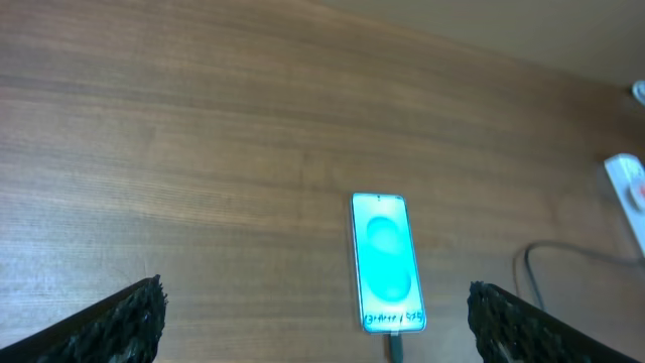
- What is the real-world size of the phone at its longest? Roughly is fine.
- 6 inches.
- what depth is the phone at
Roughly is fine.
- 13 inches.
